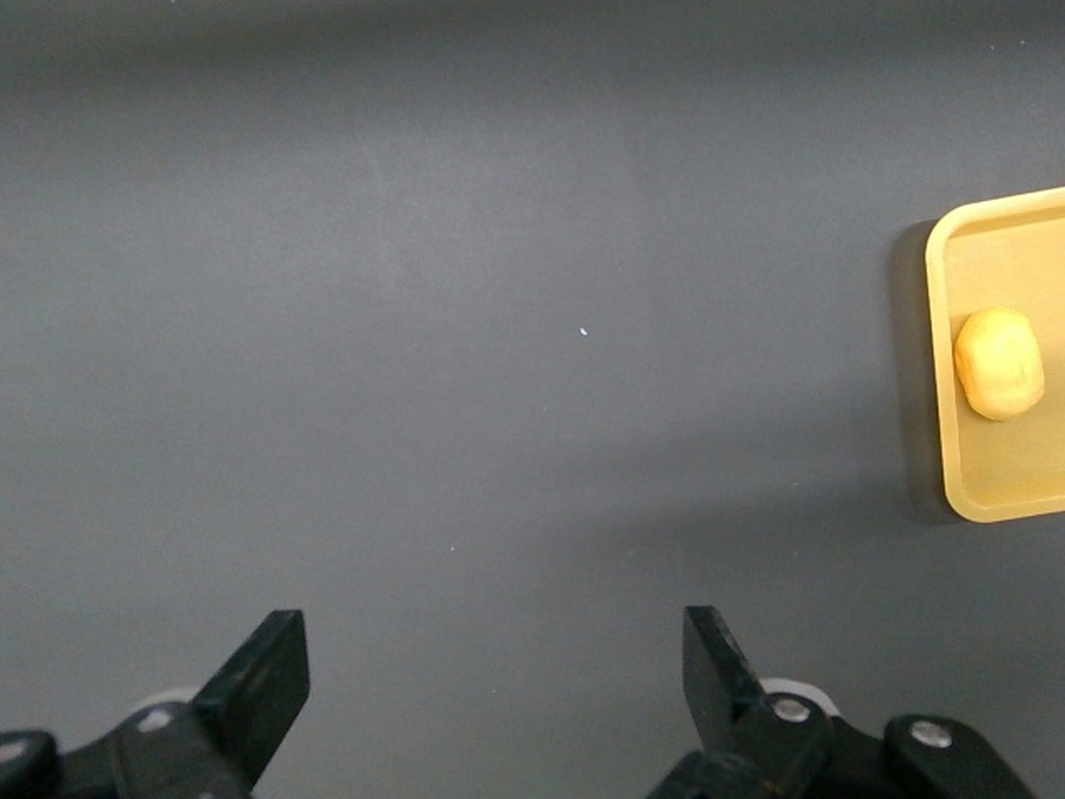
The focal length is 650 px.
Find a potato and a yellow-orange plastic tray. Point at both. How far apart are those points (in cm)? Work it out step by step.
Potato: pixel (995, 348), depth ≈ 49.9 cm
Yellow-orange plastic tray: pixel (995, 250), depth ≈ 53.0 cm
Offset in the image plane ≈ 8.7 cm
Depth offset = 53.0 - 49.9 = 3.1 cm
Straight-line distance = √(offset in the image plane² + depth offset²) = √(8.7² + 3.1²) = 9.2 cm
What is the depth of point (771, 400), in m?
0.555
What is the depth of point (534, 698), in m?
0.601
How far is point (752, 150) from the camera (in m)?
0.524
